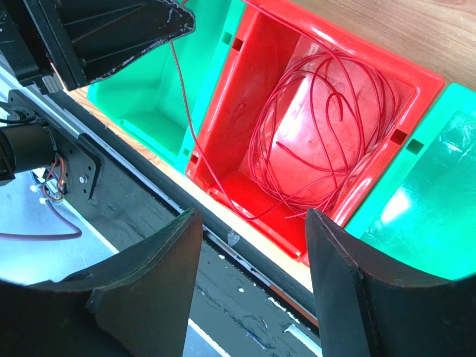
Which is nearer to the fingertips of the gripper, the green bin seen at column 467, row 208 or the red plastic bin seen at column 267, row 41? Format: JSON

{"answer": "red plastic bin"}

